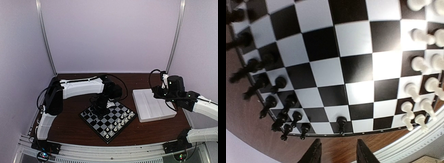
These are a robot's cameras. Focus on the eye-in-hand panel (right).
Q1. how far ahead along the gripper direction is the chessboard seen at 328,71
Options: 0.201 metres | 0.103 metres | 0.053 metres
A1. 0.053 metres

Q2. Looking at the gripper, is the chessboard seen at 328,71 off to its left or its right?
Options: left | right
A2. left

